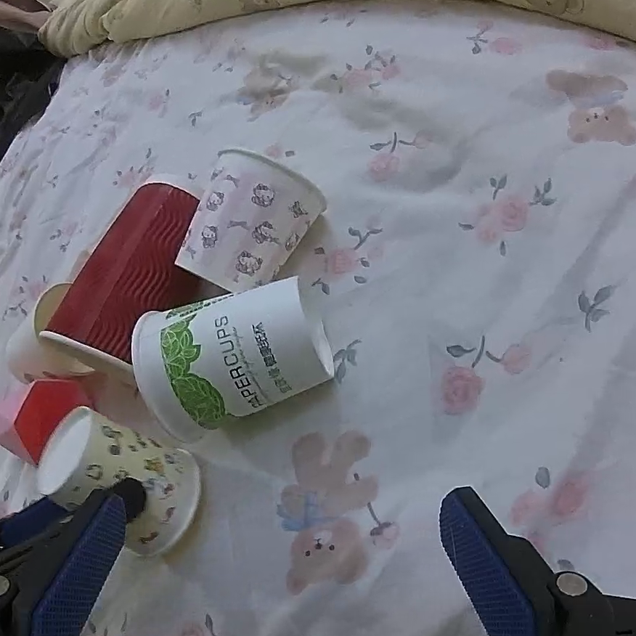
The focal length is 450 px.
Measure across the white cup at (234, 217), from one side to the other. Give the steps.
Real size ~ 5.7 cm
Edges: (200, 201), (295, 246)
Size in the image = sqrt((295 - 200)**2 + (246 - 201)**2) = 105 px
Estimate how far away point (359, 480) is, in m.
0.204
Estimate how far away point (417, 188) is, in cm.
22.9
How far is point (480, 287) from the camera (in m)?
0.197
